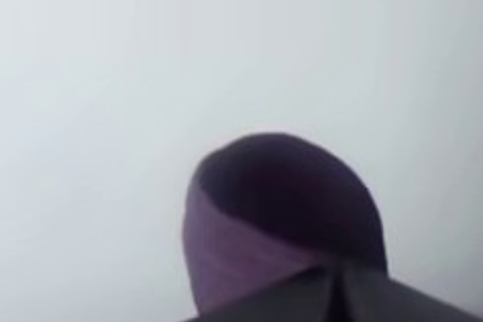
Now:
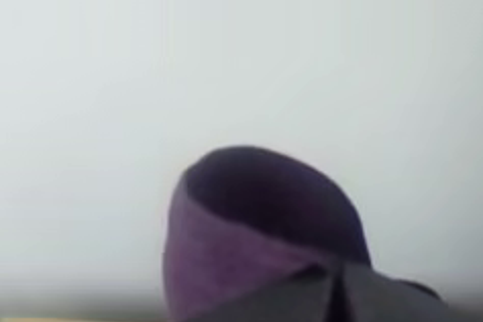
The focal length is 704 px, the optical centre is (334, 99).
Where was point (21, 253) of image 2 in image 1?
out of view
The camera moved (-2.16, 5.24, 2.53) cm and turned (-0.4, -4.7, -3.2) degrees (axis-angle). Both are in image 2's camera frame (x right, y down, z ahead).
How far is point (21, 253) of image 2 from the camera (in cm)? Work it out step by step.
Match in image 1: out of view, so can't triangulate
Depth by eye ≈ 74.4 cm
